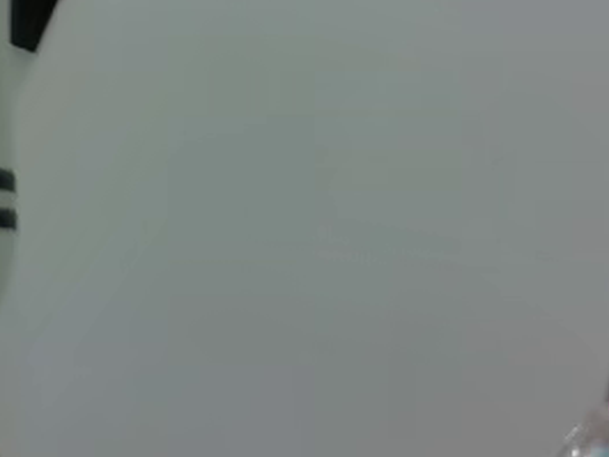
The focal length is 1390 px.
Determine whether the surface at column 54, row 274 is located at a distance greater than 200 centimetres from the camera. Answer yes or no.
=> No
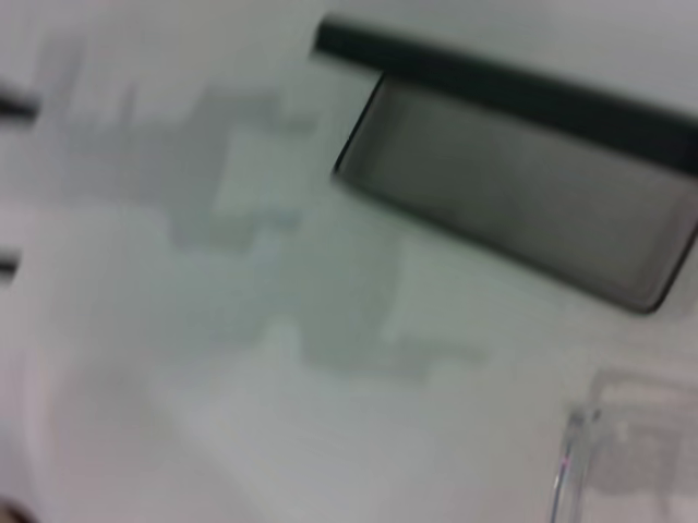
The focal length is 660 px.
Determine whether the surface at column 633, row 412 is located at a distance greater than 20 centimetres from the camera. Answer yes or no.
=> Yes
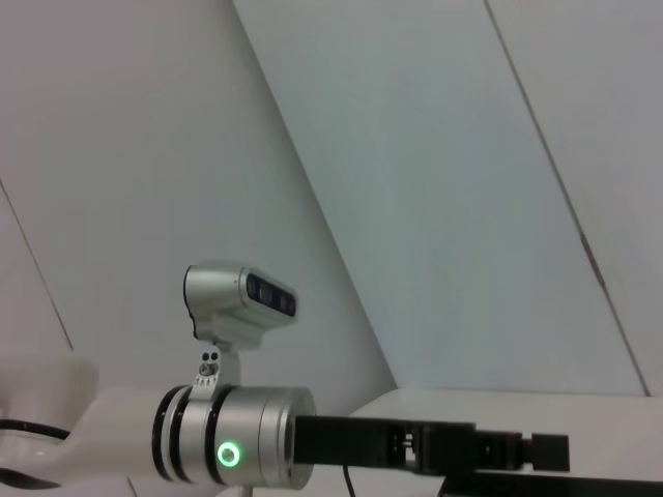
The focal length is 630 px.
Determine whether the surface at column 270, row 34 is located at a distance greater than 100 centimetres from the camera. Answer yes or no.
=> No
